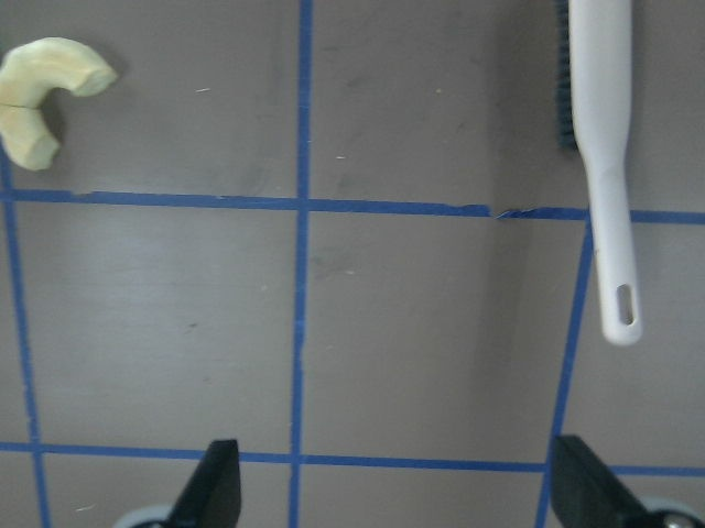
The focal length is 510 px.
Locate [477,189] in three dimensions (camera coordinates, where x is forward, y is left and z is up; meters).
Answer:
(0.415, -0.100, 0.062)

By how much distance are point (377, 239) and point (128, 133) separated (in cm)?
21.8

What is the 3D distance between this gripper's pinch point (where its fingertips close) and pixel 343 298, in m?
0.282

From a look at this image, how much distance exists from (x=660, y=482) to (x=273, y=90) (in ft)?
1.641

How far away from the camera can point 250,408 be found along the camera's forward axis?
0.469m

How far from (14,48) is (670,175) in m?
0.516

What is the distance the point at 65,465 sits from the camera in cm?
48.7

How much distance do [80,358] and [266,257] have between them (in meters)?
0.195

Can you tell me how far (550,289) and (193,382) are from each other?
1.068 feet

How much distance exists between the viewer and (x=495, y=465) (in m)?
0.481

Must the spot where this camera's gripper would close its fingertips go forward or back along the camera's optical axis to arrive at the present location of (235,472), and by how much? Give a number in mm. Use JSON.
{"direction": "back", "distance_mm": 20}

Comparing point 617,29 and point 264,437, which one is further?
point 264,437

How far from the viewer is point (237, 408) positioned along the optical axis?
469mm

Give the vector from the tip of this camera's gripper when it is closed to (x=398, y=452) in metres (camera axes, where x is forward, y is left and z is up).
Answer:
(0.318, -0.029, -0.118)

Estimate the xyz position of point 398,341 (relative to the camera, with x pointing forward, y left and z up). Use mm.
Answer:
(450, -39, -67)

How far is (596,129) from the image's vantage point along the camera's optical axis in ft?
1.156

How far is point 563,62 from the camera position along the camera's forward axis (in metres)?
0.388

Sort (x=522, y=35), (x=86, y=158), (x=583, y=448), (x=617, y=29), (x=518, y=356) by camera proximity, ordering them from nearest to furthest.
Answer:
1. (x=583, y=448)
2. (x=617, y=29)
3. (x=522, y=35)
4. (x=86, y=158)
5. (x=518, y=356)

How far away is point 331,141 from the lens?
16.03 inches

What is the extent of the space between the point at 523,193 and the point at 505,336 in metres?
0.125

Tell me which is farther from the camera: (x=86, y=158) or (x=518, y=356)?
(x=518, y=356)

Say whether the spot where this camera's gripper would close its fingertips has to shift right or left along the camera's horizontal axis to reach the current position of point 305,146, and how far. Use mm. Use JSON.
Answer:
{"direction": "left", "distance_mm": 51}

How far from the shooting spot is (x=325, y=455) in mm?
481

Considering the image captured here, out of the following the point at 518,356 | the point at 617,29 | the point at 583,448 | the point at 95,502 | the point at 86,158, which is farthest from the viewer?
the point at 95,502

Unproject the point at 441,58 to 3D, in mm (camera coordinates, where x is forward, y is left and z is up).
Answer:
(390, -66, 158)

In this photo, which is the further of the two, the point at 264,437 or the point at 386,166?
the point at 264,437

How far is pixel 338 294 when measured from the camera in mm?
440
